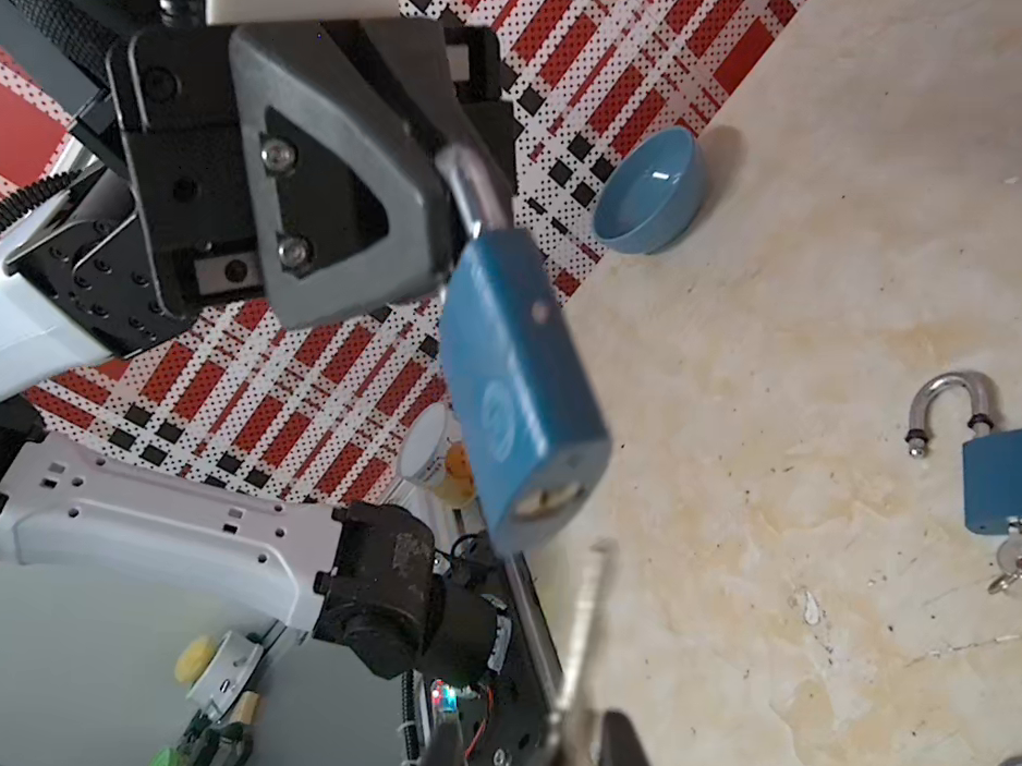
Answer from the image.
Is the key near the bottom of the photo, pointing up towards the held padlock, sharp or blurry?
Blurry
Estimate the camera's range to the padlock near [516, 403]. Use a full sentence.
The camera sees the padlock near [516, 403] at a depth of 97 mm.
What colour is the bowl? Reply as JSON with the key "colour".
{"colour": "blue"}
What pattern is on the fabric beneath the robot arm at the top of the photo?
It has a pattern of red, white and black bars and checks with small dots.
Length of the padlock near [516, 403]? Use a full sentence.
The longest side of the padlock near [516, 403] is approximately 63 mm.
